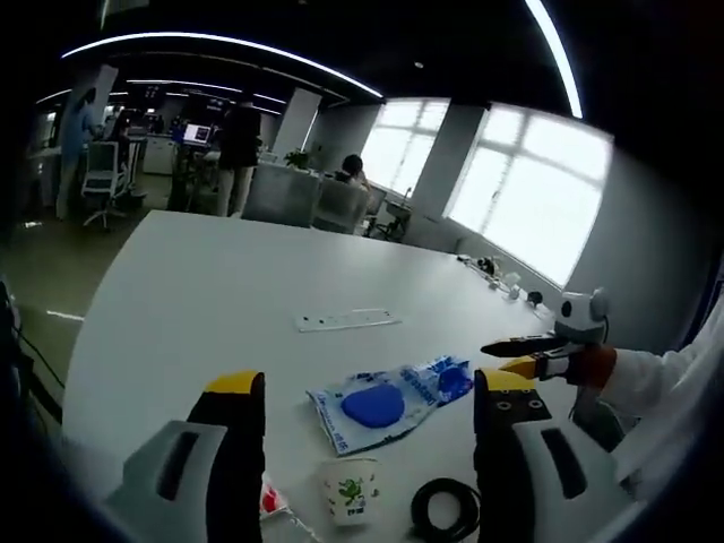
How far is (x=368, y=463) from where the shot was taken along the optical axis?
0.196m

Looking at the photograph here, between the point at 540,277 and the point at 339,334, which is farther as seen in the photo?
the point at 540,277

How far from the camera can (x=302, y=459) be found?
0.218 m

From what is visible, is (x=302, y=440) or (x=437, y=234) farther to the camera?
(x=437, y=234)

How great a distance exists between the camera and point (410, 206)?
3.317 metres

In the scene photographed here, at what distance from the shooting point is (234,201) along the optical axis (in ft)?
7.521

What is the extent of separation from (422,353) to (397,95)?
458.6 centimetres

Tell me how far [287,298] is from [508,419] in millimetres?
516

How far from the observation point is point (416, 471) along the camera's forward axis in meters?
0.245

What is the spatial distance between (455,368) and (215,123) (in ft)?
11.471

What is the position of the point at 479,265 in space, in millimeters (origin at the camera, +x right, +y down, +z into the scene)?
(855, -35, 1730)

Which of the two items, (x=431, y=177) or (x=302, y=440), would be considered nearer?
(x=302, y=440)

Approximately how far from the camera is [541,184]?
76.88 inches

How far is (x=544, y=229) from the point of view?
6.399 ft

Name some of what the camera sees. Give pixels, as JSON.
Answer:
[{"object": "paper cup", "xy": [348, 493]}, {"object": "clear packet", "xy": [380, 401]}]

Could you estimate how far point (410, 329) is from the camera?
59.5 cm

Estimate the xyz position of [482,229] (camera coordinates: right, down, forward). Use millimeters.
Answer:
(1313, -474, 2535)

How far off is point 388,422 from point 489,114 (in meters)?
3.453
